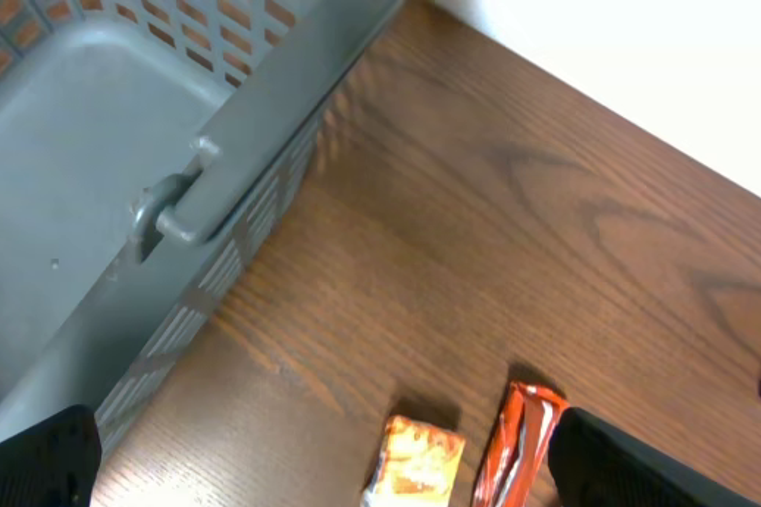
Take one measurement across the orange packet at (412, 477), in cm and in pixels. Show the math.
True span ≈ 5.2 cm
Edge pixels: (378, 468), (451, 489)
Apparent span = √((451 − 378)² + (489 − 468)²) = 76 px
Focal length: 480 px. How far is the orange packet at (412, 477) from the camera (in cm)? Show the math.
Depth = focal length × true span / apparent span = 480 × 5.2 / 76 = 32.8 cm
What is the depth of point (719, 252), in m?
0.403
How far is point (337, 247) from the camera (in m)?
0.385
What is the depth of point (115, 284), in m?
0.145
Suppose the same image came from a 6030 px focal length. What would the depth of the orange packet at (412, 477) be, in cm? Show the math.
Depth = focal length × true span / apparent span = 6030 × 5.2 / 76 = 412.6 cm
